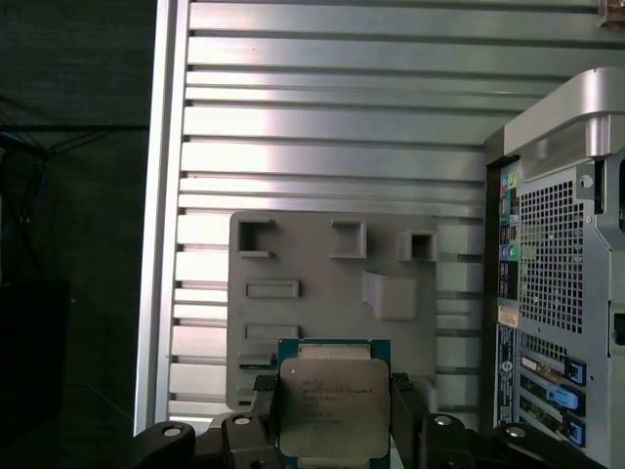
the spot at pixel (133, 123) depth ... 50.8 inches
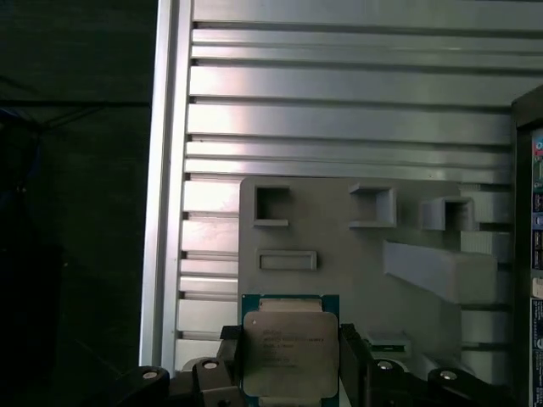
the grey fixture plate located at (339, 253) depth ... 13.0 inches
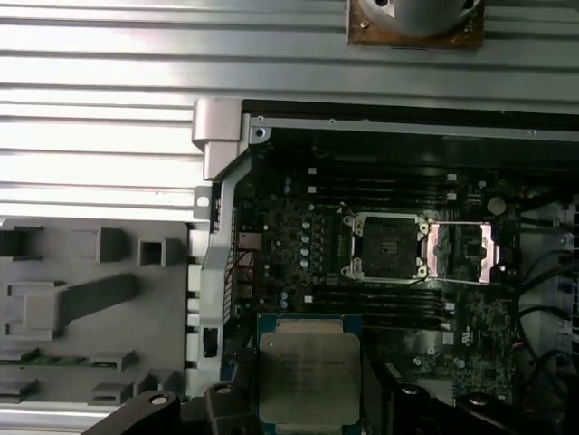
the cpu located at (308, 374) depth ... 5.9 inches
